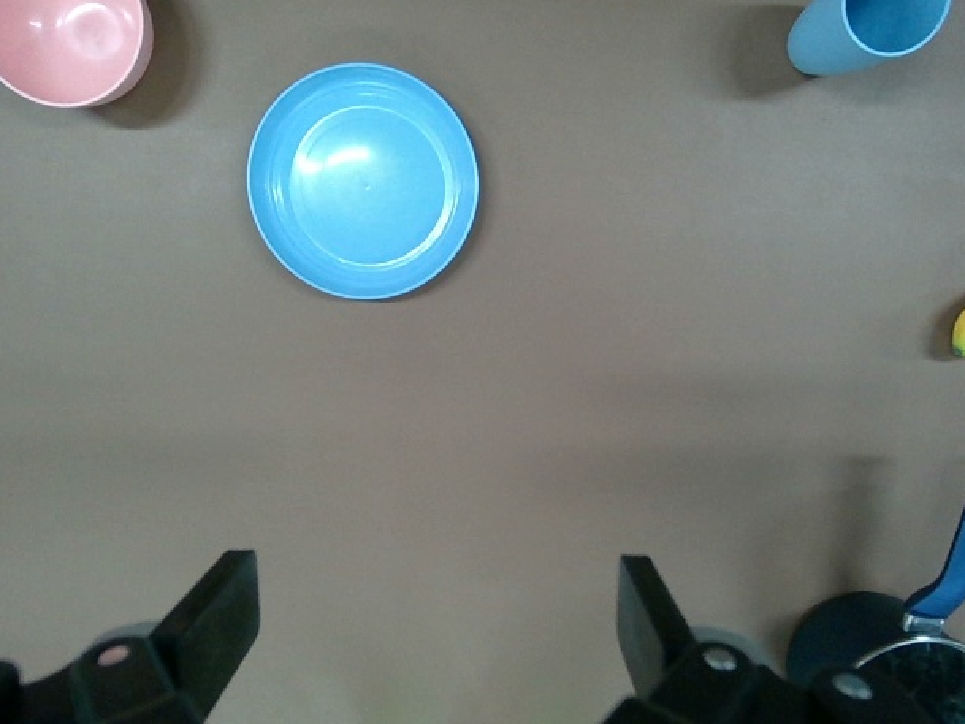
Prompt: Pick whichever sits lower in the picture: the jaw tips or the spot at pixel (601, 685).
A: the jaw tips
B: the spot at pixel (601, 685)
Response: B: the spot at pixel (601, 685)

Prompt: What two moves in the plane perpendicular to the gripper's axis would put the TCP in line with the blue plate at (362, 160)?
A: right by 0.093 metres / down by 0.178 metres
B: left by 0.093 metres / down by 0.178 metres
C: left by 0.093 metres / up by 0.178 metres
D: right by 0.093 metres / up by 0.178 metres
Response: C: left by 0.093 metres / up by 0.178 metres

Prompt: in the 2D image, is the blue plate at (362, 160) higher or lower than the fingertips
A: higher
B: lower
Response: A: higher

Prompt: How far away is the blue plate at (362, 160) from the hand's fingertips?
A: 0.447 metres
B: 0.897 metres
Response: A: 0.447 metres

